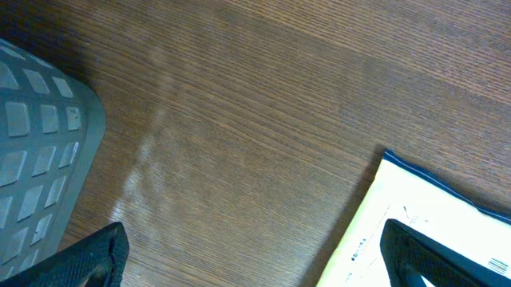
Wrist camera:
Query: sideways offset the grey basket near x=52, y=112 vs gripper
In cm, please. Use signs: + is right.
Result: -14.0
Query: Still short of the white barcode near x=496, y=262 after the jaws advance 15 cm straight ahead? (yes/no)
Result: no
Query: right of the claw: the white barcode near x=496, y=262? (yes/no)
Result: yes
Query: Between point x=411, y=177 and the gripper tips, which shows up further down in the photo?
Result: the gripper tips
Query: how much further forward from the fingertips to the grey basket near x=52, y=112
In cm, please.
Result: 9.8
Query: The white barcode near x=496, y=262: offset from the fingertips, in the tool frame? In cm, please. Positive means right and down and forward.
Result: [17.9, 9.1, 6.2]
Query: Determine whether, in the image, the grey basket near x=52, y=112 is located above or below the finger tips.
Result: above
